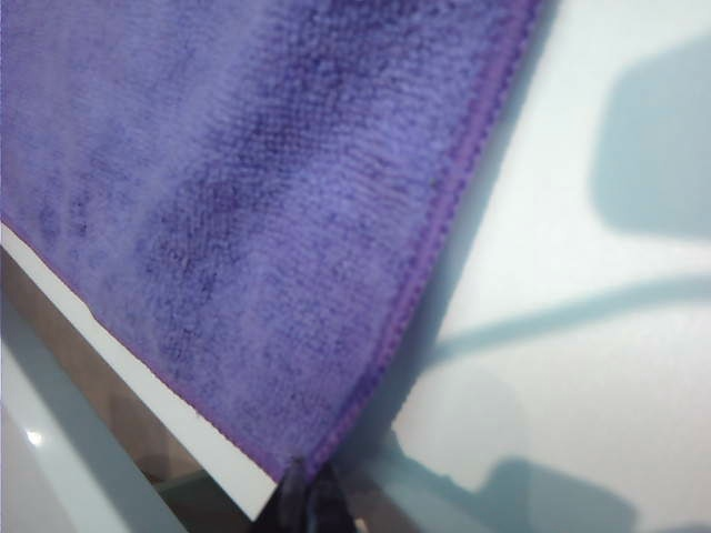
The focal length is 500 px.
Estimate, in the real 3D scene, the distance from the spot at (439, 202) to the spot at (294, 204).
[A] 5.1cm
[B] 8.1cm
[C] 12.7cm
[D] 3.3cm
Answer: [D]
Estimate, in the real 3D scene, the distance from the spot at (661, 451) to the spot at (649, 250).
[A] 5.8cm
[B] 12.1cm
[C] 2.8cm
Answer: [C]
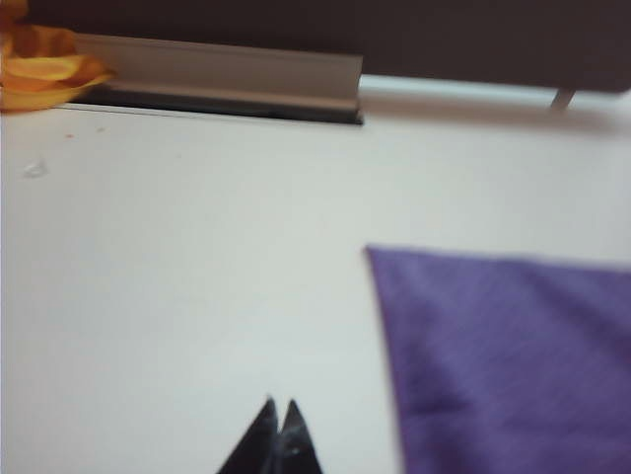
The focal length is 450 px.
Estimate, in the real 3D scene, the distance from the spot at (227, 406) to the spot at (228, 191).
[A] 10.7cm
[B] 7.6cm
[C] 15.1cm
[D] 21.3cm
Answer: [D]
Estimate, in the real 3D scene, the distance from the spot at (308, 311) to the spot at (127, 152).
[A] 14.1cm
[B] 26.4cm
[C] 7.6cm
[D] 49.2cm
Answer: [B]
